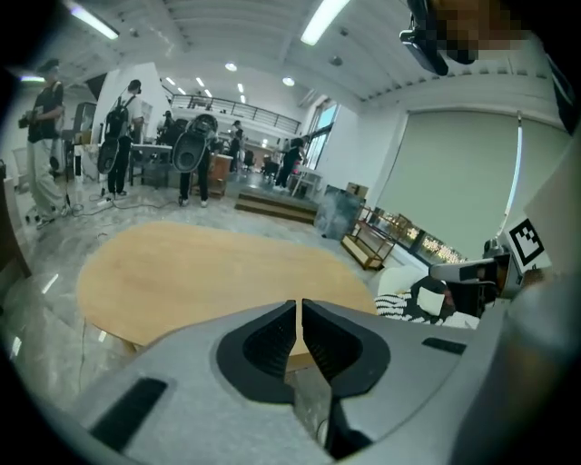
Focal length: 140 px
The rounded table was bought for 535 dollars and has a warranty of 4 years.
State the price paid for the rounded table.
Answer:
535 dollars
How far apart are the point at 250,204 and the tabletop near 200,272 in real space, point to point?
Answer:
around 78.5 in
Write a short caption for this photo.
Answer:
Robot gripper facing a wooden table in a busy workshop
Which one is less deep in the scene, the point at 257,242 or the tabletop near 200,272?
Answer:
the tabletop near 200,272
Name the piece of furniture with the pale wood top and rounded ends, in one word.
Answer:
Table
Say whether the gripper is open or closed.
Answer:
The gripper looks closed or very nearly closed.
